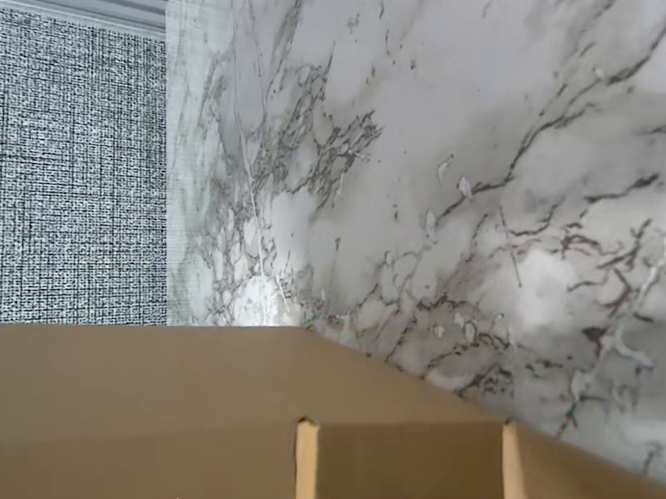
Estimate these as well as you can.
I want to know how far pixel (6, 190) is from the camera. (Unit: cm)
70.8 centimetres.
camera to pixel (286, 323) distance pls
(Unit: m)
0.274 metres.
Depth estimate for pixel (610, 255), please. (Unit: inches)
3.7 inches.
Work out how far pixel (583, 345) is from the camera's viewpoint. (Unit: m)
0.100 metres.
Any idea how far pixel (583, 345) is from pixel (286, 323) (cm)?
18.9 centimetres.
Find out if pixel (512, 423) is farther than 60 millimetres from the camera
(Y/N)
Y.
